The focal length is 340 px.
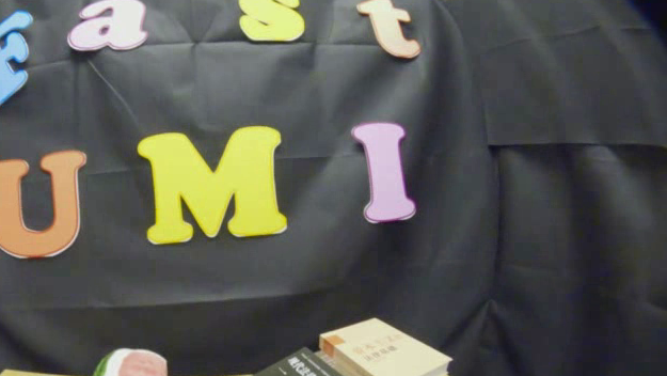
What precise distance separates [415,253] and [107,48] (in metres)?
1.101

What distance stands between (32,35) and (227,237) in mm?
938

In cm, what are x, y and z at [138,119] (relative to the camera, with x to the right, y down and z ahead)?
(-46.6, -21.6, 74.5)

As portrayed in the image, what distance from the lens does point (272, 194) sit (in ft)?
2.802

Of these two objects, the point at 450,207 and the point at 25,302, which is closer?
the point at 25,302

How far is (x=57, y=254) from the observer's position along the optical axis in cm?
63.7

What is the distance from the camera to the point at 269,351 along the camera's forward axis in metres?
0.812

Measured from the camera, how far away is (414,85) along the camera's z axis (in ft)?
3.388

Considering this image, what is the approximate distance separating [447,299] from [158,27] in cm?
126.5

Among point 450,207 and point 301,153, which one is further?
point 450,207

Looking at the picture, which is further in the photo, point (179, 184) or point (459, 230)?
point (459, 230)

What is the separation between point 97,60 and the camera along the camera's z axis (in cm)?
71.3

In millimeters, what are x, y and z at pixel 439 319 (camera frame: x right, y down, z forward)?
(378, 457, 1015)

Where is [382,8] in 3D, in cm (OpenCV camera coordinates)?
(23.7, -71.6, 103.6)

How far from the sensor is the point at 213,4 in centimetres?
84.3

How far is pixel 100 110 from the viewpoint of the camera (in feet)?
2.347

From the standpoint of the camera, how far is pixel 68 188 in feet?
2.201

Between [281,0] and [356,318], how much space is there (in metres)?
1.101

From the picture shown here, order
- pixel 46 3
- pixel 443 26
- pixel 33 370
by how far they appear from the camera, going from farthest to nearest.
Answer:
pixel 443 26
pixel 46 3
pixel 33 370

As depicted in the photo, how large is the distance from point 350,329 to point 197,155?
23.63 inches

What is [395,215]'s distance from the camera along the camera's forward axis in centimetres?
96.8

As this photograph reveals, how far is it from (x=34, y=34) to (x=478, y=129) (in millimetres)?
1440

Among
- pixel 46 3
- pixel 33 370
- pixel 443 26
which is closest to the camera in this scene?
pixel 33 370
